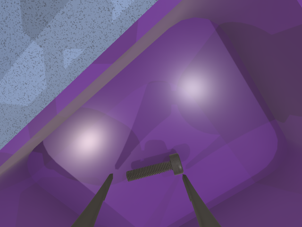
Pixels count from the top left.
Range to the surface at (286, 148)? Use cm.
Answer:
Around 18.0 centimeters.
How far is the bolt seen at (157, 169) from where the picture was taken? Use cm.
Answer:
I'd say 16.6 centimeters.
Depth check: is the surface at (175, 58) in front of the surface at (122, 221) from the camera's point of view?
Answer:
yes
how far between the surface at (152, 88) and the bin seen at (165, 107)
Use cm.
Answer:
Estimated: 2.5 centimeters.
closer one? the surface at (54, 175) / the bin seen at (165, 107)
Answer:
The bin seen at (165, 107), it seems.
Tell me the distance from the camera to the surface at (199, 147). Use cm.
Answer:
About 17.6 centimeters.
